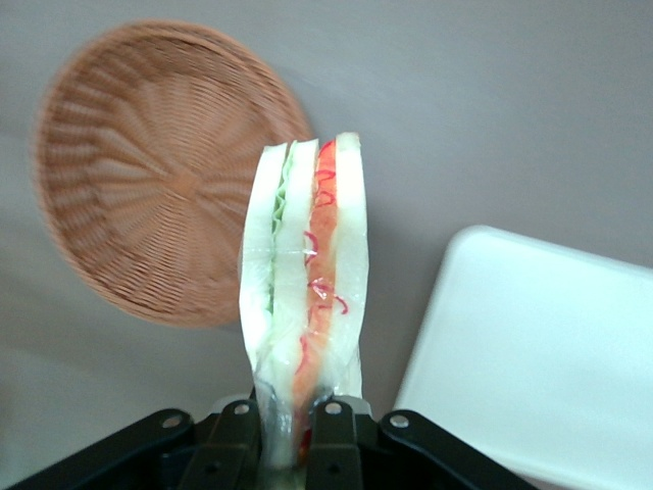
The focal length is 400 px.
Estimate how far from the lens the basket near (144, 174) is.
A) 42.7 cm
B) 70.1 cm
A) 42.7 cm
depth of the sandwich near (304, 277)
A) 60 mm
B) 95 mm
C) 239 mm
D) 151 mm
D) 151 mm
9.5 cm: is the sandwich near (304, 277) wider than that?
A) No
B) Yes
A) No
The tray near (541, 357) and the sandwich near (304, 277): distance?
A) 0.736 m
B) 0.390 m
B) 0.390 m
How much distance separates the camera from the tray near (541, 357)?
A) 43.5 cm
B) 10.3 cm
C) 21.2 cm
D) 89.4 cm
A) 43.5 cm
